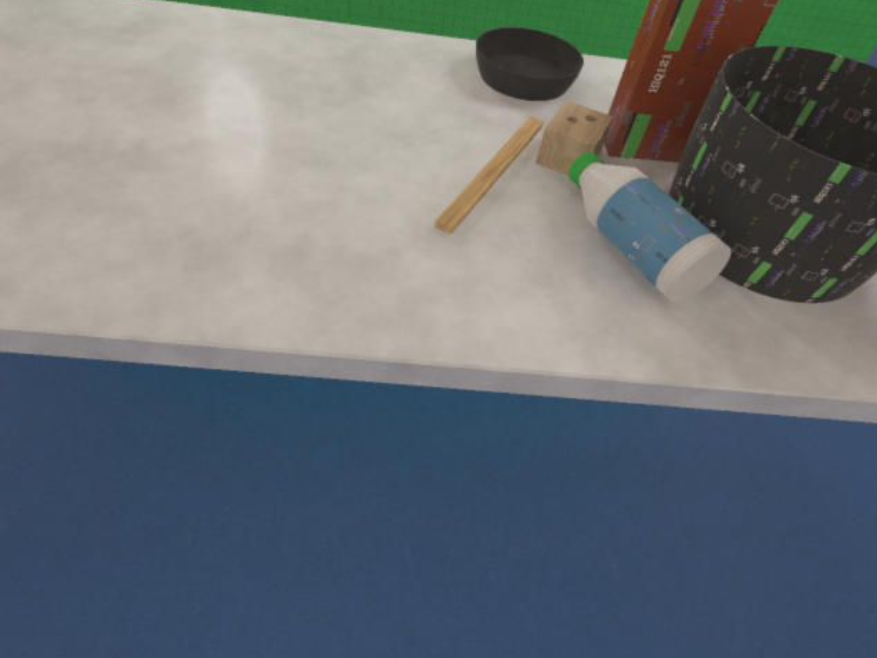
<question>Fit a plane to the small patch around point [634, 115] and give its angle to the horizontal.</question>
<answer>90°</answer>
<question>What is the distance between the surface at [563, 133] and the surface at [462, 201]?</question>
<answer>124 millimeters</answer>
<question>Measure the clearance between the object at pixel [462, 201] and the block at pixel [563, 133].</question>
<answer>18 millimeters</answer>
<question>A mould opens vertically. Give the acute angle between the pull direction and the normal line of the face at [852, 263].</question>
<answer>86°</answer>
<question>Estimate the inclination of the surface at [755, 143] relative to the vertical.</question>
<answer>0°</answer>
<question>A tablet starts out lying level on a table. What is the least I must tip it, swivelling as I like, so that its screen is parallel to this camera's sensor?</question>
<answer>40°</answer>
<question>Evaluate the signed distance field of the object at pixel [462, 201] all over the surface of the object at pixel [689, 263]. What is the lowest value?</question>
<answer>62 millimeters</answer>
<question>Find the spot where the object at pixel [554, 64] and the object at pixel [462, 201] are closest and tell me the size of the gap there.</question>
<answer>41 millimeters</answer>
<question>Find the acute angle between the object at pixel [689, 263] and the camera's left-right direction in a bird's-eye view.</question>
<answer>61°</answer>
